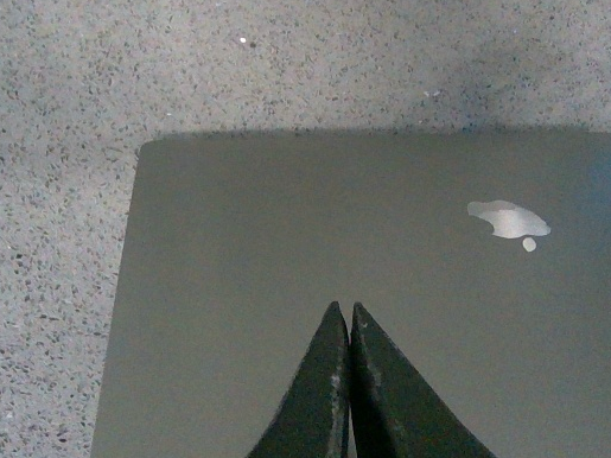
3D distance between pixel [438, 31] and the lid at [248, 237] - 190 millimeters
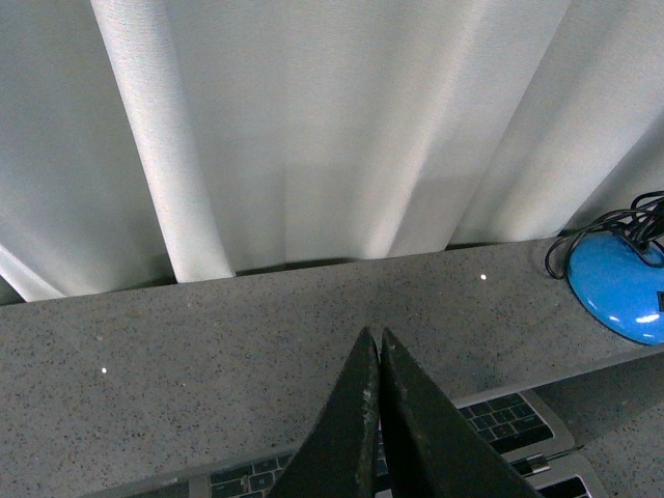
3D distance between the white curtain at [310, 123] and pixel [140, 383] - 250 millimeters
